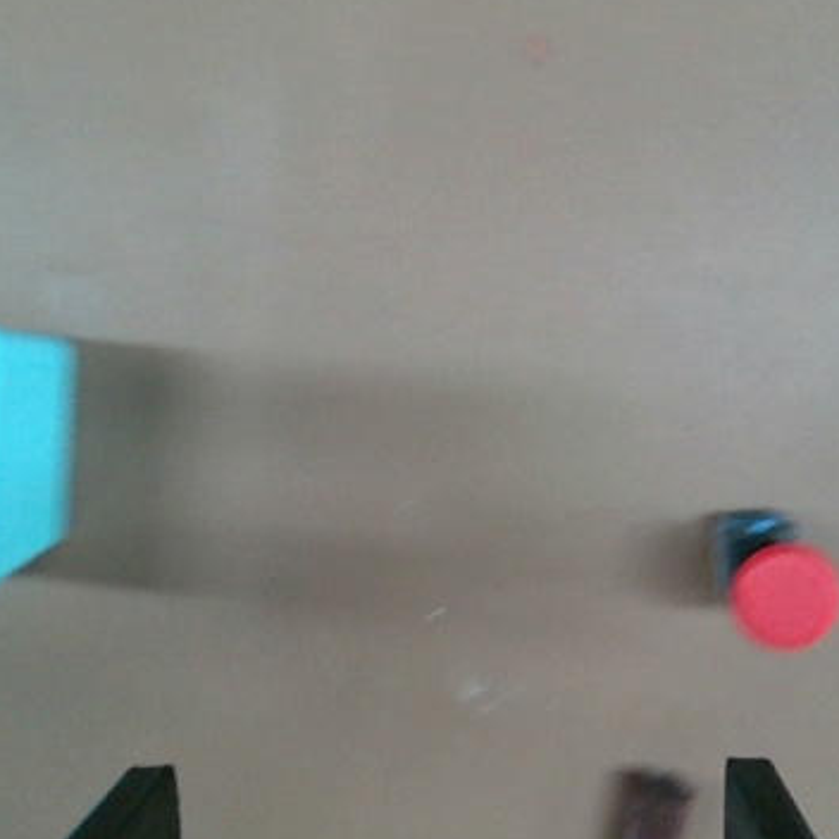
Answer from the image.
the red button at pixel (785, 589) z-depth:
33.4 cm
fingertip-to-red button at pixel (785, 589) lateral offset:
10.8 cm to the right
